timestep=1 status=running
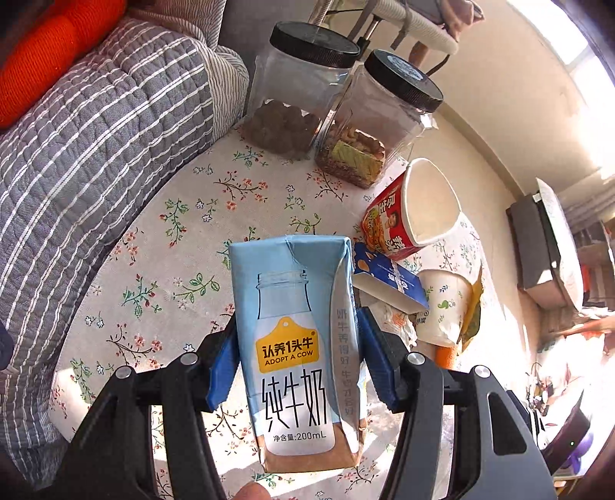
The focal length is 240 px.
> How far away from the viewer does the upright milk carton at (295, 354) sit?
8.6 cm
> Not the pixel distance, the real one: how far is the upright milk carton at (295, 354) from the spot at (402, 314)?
17.3 cm
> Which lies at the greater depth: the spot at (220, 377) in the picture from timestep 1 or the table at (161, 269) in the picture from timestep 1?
the table at (161, 269) in the picture from timestep 1
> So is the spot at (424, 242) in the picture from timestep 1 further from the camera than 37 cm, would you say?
no
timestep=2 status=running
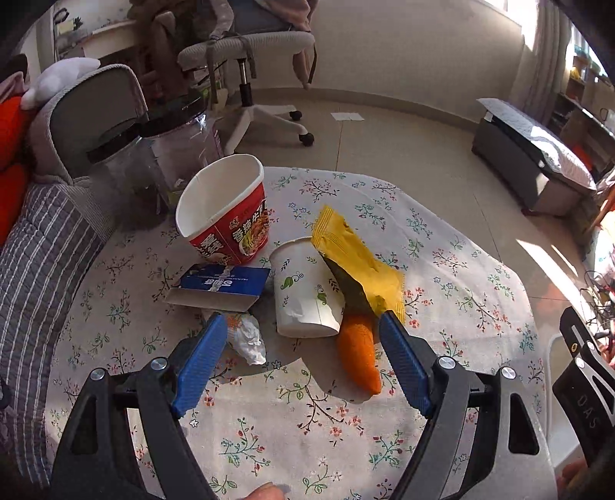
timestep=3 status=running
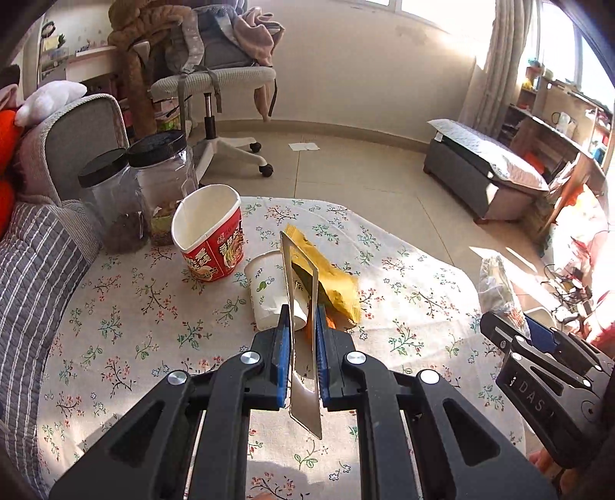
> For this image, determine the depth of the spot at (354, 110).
140.3 cm
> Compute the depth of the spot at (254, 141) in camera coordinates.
117.6 cm
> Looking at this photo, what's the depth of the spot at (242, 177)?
100.3 cm
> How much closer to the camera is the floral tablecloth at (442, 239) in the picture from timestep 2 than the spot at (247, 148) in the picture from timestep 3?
89.7 cm
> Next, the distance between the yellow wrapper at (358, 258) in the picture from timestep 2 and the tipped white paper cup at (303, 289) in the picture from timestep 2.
5.7 cm
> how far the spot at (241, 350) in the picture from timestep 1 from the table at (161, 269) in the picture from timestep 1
15.4 cm
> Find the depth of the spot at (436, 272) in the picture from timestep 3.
34.0 cm
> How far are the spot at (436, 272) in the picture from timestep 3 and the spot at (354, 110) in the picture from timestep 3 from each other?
149.0 cm
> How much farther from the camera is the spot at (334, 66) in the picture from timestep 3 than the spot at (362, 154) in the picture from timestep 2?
28.7 cm
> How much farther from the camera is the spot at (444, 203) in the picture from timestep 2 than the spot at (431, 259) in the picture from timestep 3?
34.8 cm
